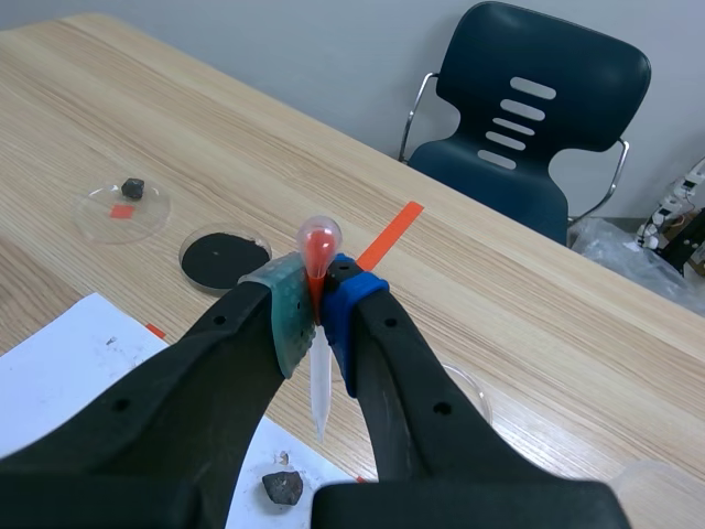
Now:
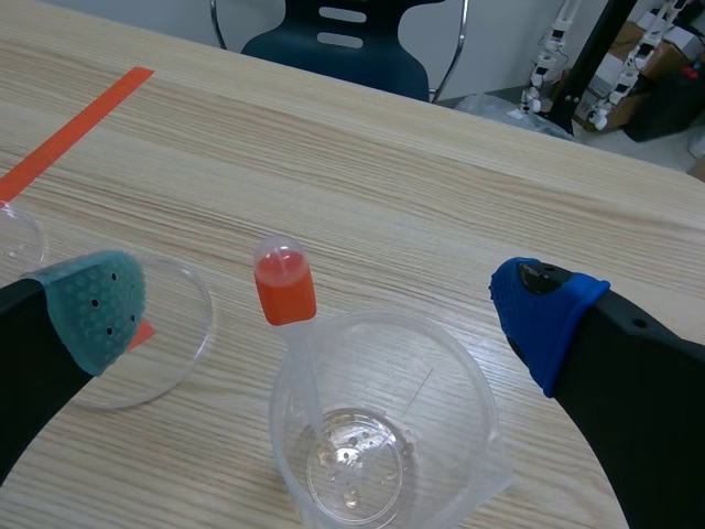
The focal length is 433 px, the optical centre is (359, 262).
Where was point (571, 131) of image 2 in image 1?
[682, 272]
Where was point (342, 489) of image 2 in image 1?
out of view
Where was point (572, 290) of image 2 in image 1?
on the gripper
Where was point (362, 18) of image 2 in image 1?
[521, 146]
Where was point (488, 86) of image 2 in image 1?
[608, 213]
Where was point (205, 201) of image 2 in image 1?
[471, 324]
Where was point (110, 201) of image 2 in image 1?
[411, 309]
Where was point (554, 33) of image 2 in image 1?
[685, 183]
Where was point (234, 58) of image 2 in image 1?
[476, 206]
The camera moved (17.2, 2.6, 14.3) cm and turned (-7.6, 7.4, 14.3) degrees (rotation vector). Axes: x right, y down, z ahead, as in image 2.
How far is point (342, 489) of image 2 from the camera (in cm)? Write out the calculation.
In image 1: out of view, so can't triangulate
Depth by eye ≈ 20.9 cm
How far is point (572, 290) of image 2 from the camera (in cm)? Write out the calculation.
In image 1: it moves with the camera, so can't triangulate
Depth by eye ≈ 8.8 cm
